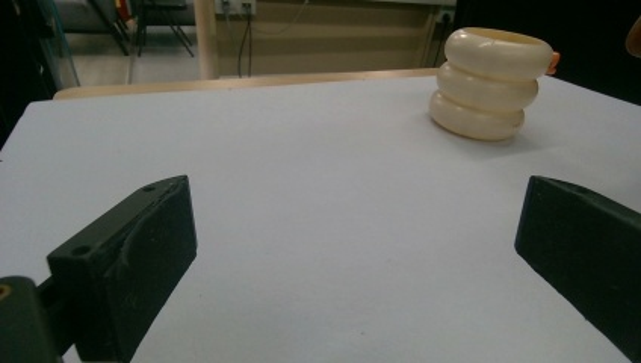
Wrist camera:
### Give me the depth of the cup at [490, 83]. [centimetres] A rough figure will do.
32 cm.

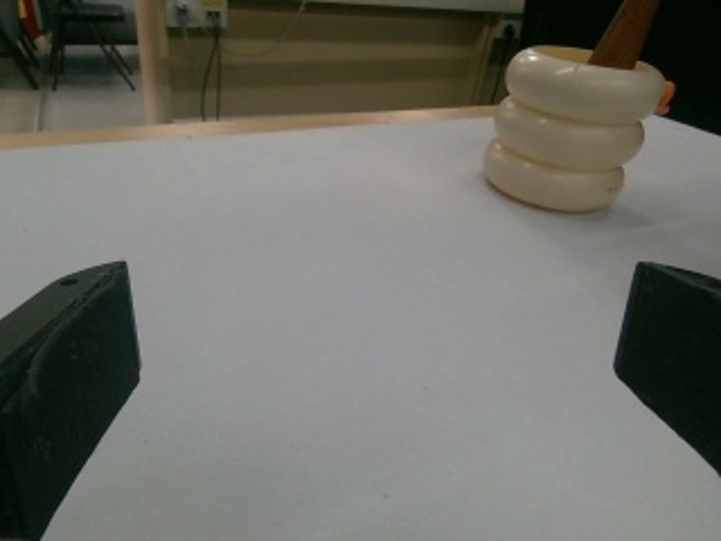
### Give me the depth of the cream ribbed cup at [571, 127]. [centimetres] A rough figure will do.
34 cm.

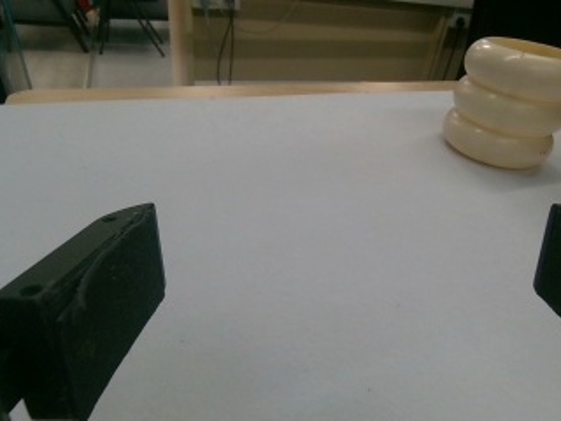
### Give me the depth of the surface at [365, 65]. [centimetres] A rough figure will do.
172 cm.

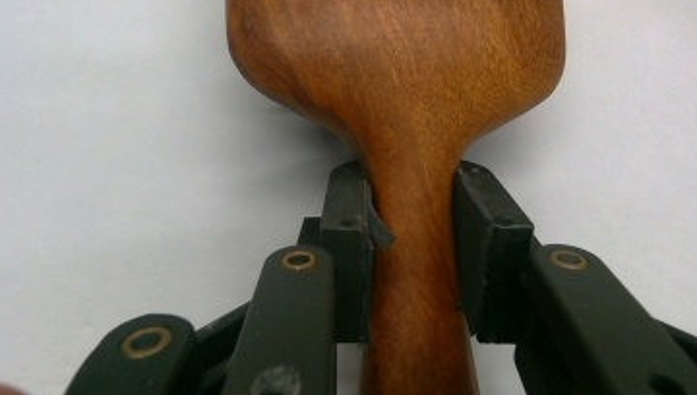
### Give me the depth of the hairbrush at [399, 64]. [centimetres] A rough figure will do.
9 cm.

